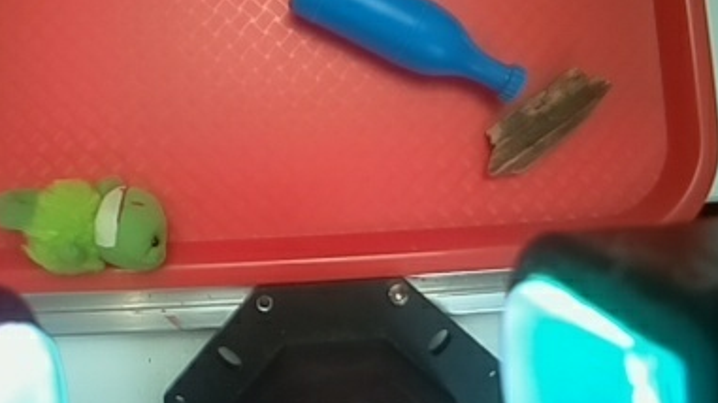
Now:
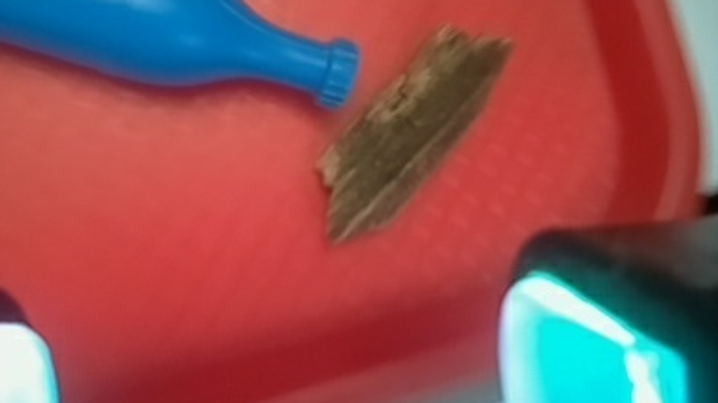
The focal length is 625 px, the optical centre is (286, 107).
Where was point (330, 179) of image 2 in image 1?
[494, 141]
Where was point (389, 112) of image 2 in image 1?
[533, 110]
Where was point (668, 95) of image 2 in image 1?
[704, 132]
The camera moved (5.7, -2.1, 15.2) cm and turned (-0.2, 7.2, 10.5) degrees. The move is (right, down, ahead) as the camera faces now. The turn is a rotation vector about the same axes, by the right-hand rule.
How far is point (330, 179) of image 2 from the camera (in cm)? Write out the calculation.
In image 1: (494, 141)
Lens distortion: small
Without the rotation = (494, 141) rotated by (0.2, -7.2, -10.5) degrees = (413, 108)
Parallax in x = 413 − 330 = 83 px
Pixels from centre = 413 − 286 = 127 px
Depth = (focal length × move right − pixels from centre × move ahead) ÷ parallax = (625 × 5.7 − 127 × 15.2) ÷ 83 = (3562.5 − 1930.4) ÷ 83 = 1632.1 ÷ 83 = 19.7 cm
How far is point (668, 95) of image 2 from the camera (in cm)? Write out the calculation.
In image 1: (704, 132)
Lens distortion: too large to triangulate
Depth by eye ≈ 20.2 cm
